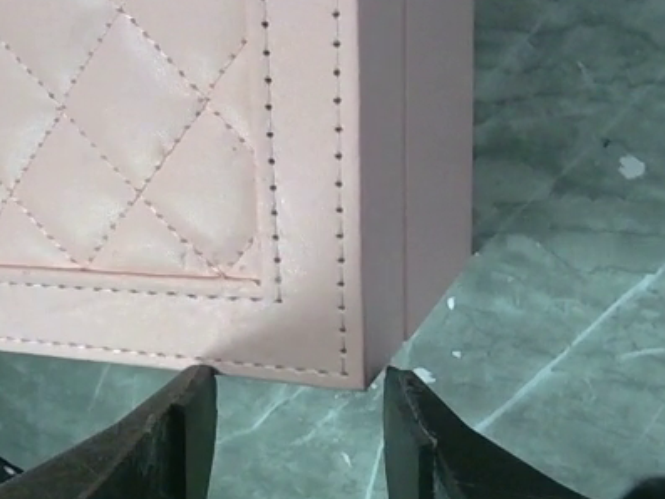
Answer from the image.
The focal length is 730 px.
**Relative to the camera, is the point at [228, 384] farther off than the point at [213, 111]? Reply YES or NO.**
YES

**Relative to the camera, is the point at [332, 203] farther off than the point at [600, 308]? Reply YES or NO.**
NO

**Relative to the camera, is the point at [577, 320] farther off than the point at [397, 223]? Reply YES or NO.**
YES

**Need depth of the point at [381, 118] from the camera. Give it in centimetres.**
13.4 cm

**how far is it the point at [228, 384] to the point at [600, 308]
Give it in centimetres.**
13.9 cm

**Please compute the straight-line distance between the point at [381, 118] and the point at [577, 320]. Give it in centimetres.**
12.2 cm

